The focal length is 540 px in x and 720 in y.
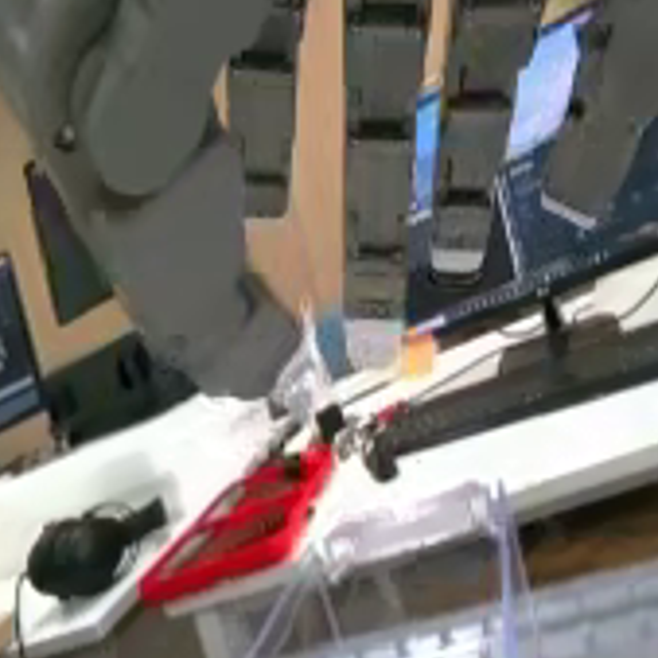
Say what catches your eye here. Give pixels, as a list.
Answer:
- clear container (511, 601)

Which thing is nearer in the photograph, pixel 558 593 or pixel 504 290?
pixel 558 593

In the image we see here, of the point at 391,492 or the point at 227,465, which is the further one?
the point at 227,465

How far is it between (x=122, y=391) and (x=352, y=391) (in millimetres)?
504

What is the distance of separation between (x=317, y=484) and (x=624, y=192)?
584 millimetres

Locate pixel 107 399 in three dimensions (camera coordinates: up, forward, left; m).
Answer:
(-0.107, 1.105, 0.448)

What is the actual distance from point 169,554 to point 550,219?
69.8 cm

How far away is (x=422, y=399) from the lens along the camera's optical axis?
988mm

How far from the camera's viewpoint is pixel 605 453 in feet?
1.733

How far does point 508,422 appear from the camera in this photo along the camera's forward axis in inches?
27.73

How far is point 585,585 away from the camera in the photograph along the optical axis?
0.870 feet

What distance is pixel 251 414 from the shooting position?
1.224 m

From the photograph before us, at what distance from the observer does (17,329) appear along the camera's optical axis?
140.9 cm

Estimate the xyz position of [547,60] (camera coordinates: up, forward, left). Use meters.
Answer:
(0.333, 0.855, -0.359)

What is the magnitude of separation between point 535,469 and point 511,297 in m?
0.367

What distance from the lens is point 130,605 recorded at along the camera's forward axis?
74.4 centimetres

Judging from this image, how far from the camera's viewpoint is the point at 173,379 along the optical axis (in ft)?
3.479

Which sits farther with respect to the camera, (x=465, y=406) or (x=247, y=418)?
(x=247, y=418)
